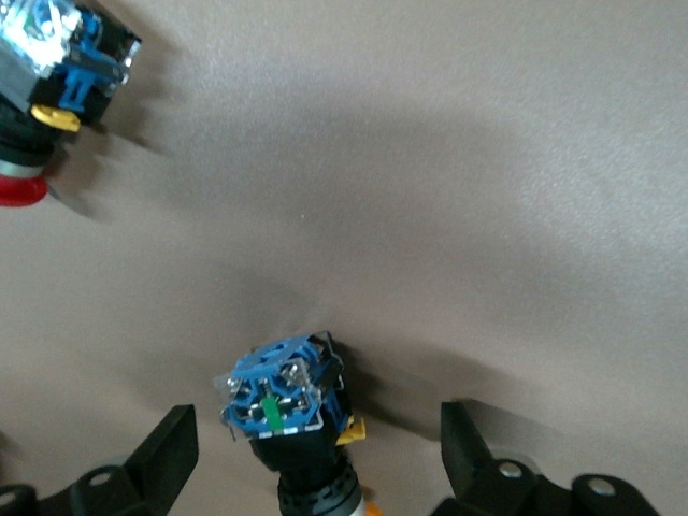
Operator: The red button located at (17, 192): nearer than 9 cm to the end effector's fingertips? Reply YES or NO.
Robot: NO
